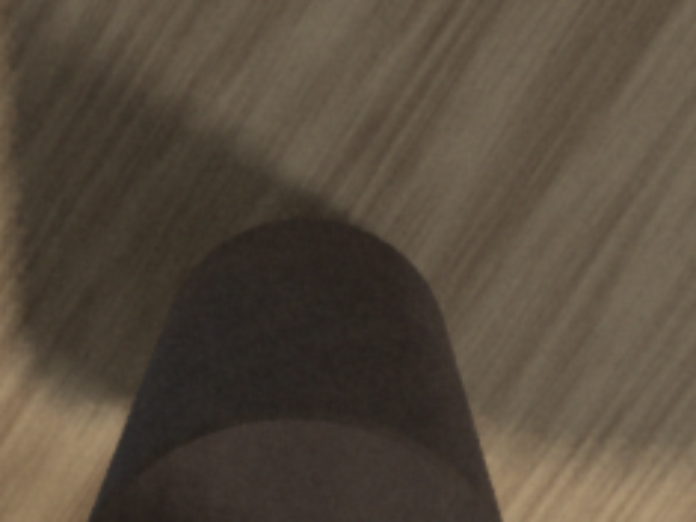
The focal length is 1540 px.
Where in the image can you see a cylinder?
[294, 520]

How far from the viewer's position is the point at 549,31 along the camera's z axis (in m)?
0.182

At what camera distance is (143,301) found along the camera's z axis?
0.188 m

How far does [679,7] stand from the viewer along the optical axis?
7.15 inches

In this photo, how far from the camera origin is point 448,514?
0.115m

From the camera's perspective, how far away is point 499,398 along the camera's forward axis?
192 millimetres

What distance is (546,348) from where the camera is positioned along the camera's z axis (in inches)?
7.49

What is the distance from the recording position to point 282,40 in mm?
182
